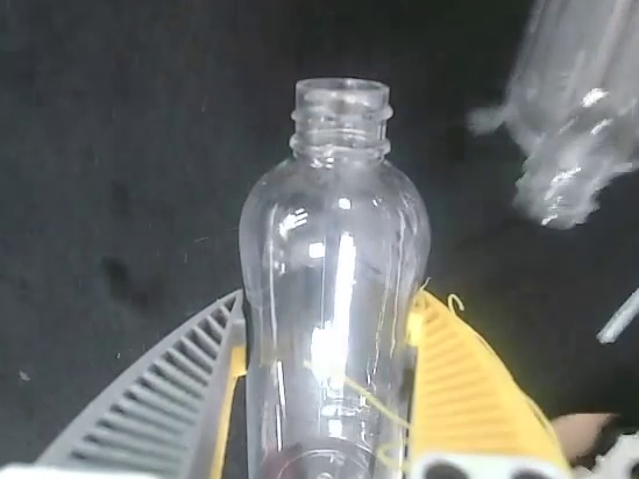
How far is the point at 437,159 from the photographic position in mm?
152

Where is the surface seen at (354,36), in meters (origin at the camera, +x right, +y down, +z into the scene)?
(0.009, -0.051, 0.133)

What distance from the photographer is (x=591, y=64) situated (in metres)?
0.12

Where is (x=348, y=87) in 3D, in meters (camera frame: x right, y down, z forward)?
(0.006, -0.030, 0.102)

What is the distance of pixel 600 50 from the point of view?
115mm

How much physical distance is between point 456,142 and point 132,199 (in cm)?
9.3

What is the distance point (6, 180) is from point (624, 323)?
0.666ft

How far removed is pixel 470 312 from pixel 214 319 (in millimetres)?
99

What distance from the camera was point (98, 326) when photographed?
0.17 m

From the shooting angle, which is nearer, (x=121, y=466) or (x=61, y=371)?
(x=121, y=466)

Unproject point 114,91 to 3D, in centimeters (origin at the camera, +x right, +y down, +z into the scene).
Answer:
(-5.2, -3.8, 13.4)

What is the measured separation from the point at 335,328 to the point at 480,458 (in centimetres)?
3.8

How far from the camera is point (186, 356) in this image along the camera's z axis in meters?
0.10

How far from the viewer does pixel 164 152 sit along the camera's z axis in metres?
0.14

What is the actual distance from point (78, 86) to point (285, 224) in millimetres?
69

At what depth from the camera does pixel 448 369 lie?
0.10m

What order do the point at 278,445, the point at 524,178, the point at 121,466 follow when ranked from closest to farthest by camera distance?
the point at 121,466
the point at 278,445
the point at 524,178

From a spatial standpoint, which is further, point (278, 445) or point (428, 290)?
point (428, 290)

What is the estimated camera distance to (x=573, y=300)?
0.598ft

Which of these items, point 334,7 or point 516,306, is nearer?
point 334,7

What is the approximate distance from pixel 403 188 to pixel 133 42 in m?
0.07

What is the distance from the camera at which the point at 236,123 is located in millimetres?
141

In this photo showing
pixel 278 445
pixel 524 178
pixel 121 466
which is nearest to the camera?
pixel 121 466
